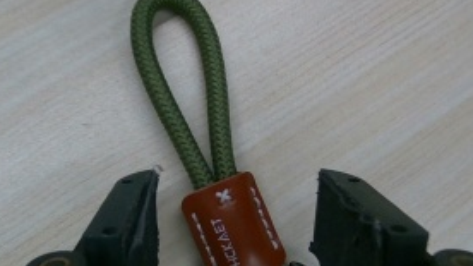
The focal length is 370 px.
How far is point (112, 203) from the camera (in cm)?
8.1
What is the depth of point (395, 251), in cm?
6.9
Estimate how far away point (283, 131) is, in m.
0.134
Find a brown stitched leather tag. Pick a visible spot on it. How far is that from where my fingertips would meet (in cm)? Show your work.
Where the fingertips would meet: at (239, 196), depth ≈ 11.4 cm
Brown stitched leather tag: at (230, 237), depth ≈ 11.8 cm
Forward = object depth - fingertip depth = 11.8 - 11.4 = 0.4 cm
Right of the fingertips ≈ -0.2 cm
Down from the fingertips ≈ 1.3 cm
Distance = √(forward² + right² + down²) = √(0.4² + (-0.2)² + 1.3²) = 1.4 cm
